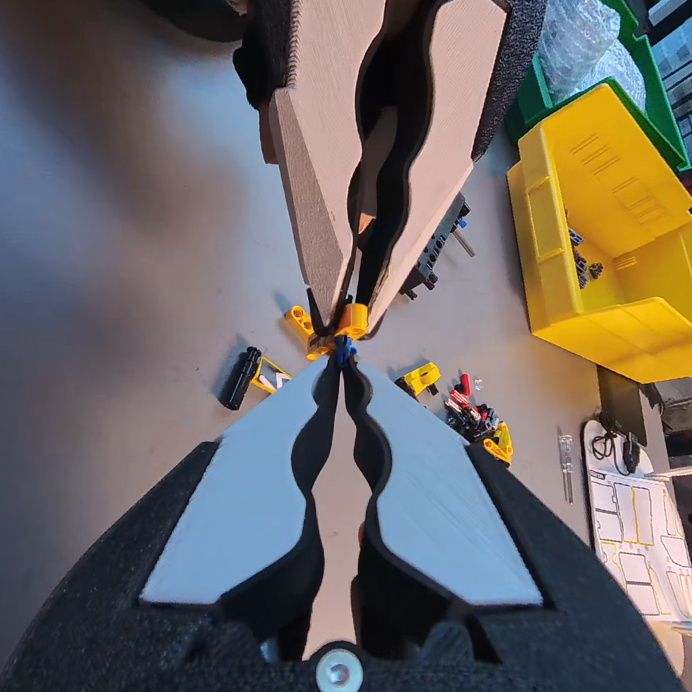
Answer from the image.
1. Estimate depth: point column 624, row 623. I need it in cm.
It's about 5.6cm away.
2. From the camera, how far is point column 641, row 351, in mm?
423mm.
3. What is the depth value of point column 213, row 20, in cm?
Looks like 26.0cm.
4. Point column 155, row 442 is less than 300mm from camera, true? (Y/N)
Y
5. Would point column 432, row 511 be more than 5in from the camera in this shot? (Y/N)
N
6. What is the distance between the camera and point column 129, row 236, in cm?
Roughly 19.2cm from the viewpoint.
